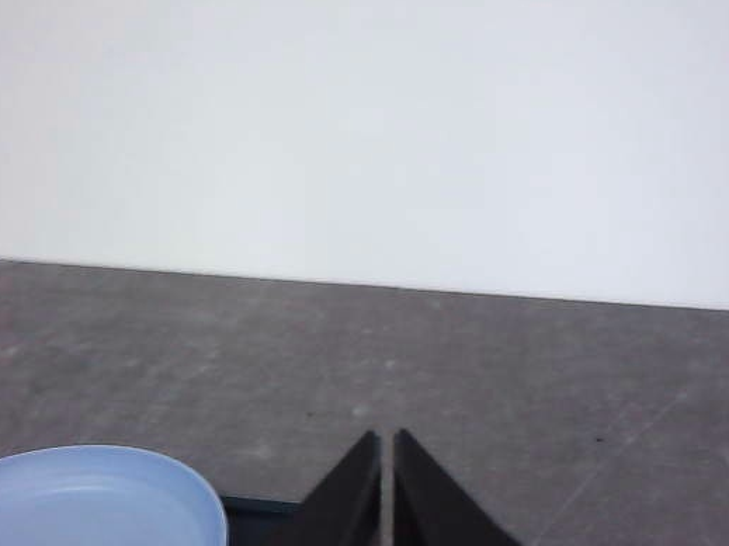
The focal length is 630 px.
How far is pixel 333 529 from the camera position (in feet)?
0.272

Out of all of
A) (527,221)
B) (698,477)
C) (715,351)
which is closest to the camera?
(698,477)

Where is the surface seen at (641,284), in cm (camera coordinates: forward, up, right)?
(72.5, -1.3, 31.9)

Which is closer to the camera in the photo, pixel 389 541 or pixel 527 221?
pixel 389 541

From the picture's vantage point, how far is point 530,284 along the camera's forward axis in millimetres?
742

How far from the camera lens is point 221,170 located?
74.2 cm

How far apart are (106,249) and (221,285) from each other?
0.524ft

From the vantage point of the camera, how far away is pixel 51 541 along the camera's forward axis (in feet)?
1.178

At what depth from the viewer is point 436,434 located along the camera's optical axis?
0.481 metres

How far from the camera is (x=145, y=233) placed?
2.565ft

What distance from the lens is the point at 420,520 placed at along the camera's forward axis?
86mm

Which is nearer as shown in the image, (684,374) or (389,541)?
(389,541)

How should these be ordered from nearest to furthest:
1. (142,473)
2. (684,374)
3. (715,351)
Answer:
(142,473) < (684,374) < (715,351)

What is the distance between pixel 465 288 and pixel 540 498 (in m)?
0.365

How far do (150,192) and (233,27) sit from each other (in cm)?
21.4

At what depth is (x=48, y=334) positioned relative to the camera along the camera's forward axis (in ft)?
2.039

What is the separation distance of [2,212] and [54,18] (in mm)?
243

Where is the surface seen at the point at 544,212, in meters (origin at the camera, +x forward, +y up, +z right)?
(0.712, 0.068, 0.202)

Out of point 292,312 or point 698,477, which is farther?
point 292,312

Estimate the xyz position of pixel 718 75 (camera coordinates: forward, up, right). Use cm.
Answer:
(64.2, 20.0, 35.7)

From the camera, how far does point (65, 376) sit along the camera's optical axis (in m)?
0.547

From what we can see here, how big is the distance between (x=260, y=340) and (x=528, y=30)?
412mm

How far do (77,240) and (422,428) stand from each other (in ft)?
1.728
